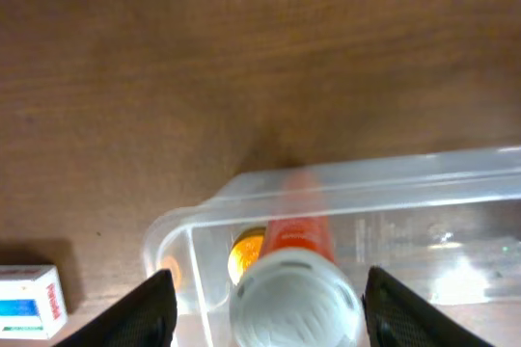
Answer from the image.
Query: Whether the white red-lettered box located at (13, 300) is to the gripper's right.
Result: Nope
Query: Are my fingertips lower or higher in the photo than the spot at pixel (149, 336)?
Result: The fingertips are higher in the photo.
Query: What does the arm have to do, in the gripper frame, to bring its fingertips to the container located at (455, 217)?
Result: The gripper should go 12.5 cm right, 4.8 cm down and 10.7 cm forward.
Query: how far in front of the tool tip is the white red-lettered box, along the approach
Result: 9.0 cm forward.
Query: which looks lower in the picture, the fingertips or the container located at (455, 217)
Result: The fingertips are lower in the picture.
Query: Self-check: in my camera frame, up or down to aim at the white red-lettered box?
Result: Head down to aim at the white red-lettered box.
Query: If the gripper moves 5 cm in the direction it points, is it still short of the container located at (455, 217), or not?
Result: Yep
